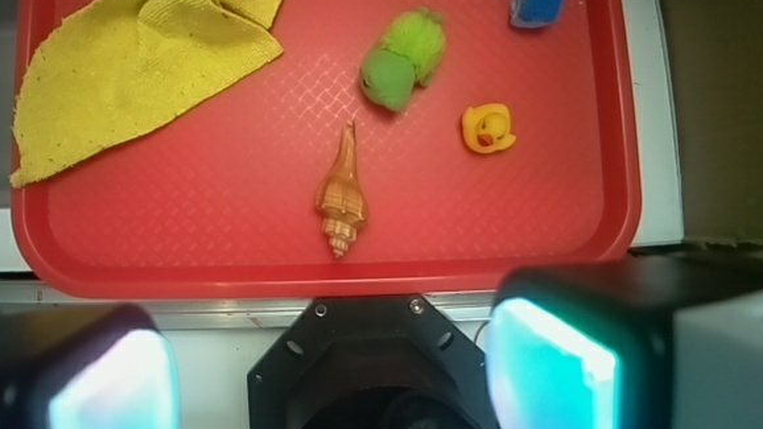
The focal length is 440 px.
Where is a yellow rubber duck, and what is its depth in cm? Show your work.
Location: (489, 131)
Opposite edges: (463, 134), (512, 123)
Span in pixels = sqrt((512 - 463)^2 + (134 - 123)^2) = 50 px
Real span ≈ 3.1 cm
Distance from the camera = focal length * real span / span in pixels = 440 * 3.1 / 50 = 27.3 cm
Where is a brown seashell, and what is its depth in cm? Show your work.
Location: (341, 196)
Opposite edges: (316, 193), (361, 187)
Span in pixels = sqrt((361 - 316)^2 + (193 - 187)^2) = 45 px
Real span ≈ 2.7 cm
Distance from the camera = focal length * real span / span in pixels = 440 * 2.7 / 45 = 26.4 cm
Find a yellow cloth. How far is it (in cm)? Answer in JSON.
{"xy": [135, 58], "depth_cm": 28.2}
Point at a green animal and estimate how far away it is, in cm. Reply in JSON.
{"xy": [404, 61], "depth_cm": 25.5}
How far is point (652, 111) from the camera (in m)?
0.297
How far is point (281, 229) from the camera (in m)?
0.282
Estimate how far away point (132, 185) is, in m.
0.283
